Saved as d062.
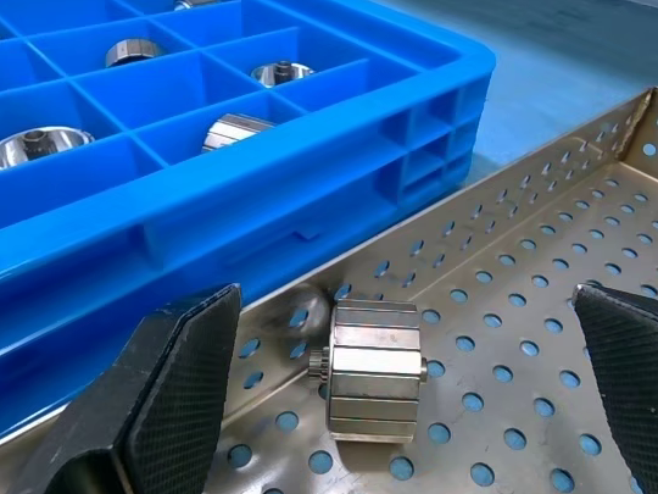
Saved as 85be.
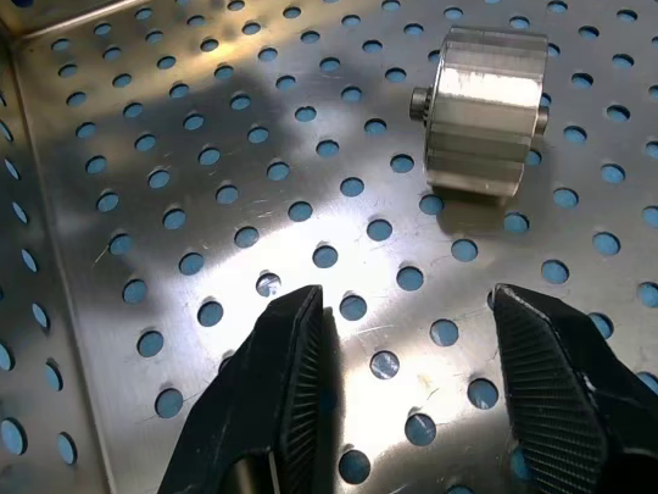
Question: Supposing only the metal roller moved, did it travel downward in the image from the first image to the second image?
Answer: no

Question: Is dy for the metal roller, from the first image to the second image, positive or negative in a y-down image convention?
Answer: negative

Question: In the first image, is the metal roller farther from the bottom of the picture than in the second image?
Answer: no

